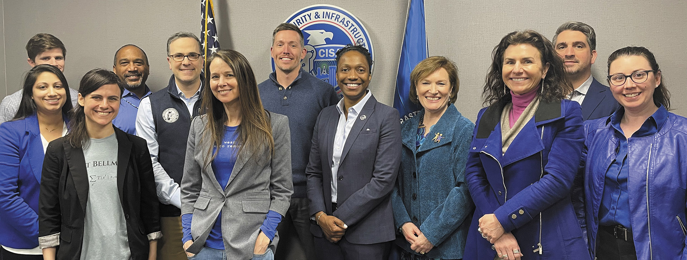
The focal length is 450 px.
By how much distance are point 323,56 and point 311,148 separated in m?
1.25

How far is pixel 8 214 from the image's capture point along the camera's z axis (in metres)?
2.27

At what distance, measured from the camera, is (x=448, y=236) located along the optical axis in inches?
96.2

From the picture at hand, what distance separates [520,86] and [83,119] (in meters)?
2.17

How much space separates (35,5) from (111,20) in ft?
2.72

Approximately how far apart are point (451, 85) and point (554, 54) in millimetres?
643

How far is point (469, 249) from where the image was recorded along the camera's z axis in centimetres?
229

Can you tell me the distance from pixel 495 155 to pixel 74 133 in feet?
6.77

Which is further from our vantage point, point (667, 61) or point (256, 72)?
point (256, 72)

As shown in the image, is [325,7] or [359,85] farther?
[325,7]

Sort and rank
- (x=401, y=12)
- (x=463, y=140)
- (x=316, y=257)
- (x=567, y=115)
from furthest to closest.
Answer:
(x=401, y=12)
(x=316, y=257)
(x=463, y=140)
(x=567, y=115)

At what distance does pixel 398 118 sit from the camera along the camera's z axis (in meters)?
2.60

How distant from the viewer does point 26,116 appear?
2.41 metres

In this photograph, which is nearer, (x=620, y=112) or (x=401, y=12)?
(x=620, y=112)

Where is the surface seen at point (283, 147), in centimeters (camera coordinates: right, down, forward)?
(-30, 8, 223)

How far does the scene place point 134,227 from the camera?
228 cm

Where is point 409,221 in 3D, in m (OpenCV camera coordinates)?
(0.37, 0.51, 2.51)

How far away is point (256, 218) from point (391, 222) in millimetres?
787

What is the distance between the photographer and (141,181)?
2.38 meters

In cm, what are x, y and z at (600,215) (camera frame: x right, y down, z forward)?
(122, 41, 212)

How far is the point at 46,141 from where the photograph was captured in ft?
7.80

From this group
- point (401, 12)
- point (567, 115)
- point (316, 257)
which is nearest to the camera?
point (567, 115)

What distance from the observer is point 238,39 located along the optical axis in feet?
13.1
